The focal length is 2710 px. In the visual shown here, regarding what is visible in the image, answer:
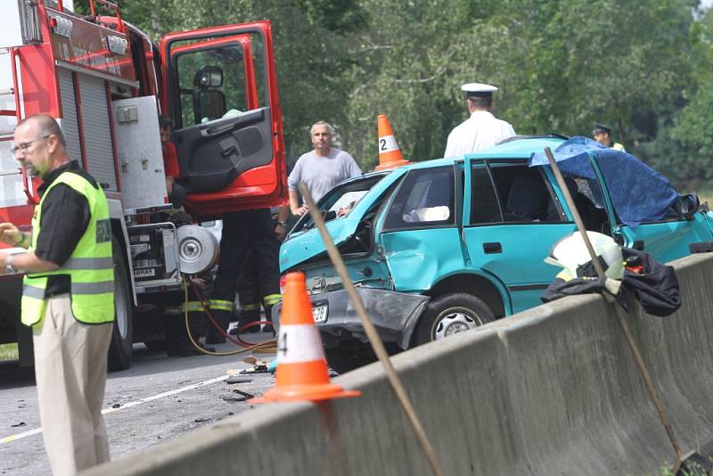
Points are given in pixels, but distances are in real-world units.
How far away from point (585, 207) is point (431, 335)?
8.97ft

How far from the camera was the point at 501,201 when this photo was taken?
19.2m

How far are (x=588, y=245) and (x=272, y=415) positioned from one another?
6392 mm

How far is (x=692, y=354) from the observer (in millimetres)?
16219

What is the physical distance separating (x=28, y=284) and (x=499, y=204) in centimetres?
764

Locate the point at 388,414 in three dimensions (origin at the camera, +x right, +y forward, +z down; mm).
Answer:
(106, 9070, 593)

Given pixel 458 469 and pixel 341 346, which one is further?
pixel 341 346

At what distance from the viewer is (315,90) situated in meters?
63.0

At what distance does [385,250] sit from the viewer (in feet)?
60.6

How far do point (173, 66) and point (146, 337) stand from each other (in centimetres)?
284

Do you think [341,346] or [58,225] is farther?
[341,346]

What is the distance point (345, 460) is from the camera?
27.8 ft

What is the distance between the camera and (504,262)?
1891cm

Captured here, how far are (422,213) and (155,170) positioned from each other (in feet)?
23.9

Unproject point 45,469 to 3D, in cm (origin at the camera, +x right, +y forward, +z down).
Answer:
(-166, 1444, 123)

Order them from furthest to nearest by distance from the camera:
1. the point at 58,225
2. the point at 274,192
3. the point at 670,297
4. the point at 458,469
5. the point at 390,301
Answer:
the point at 274,192
the point at 390,301
the point at 670,297
the point at 58,225
the point at 458,469

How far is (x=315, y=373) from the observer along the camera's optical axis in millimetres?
9422

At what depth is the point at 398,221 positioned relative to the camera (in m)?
18.7

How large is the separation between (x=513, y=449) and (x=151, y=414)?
24.3ft

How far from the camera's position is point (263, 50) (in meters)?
26.9

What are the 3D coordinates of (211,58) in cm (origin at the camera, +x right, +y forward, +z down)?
(-148, 2766, -183)

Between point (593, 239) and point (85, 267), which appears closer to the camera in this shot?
point (85, 267)

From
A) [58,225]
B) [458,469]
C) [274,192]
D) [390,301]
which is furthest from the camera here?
[274,192]
